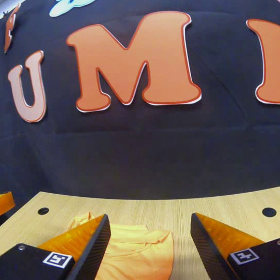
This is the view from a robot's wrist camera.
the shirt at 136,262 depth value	278 mm
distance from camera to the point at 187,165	480 mm
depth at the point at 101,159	529 mm
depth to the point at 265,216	339 mm
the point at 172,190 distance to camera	526 mm
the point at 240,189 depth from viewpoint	480 mm
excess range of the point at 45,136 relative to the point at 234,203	101 mm
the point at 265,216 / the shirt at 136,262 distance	395 mm
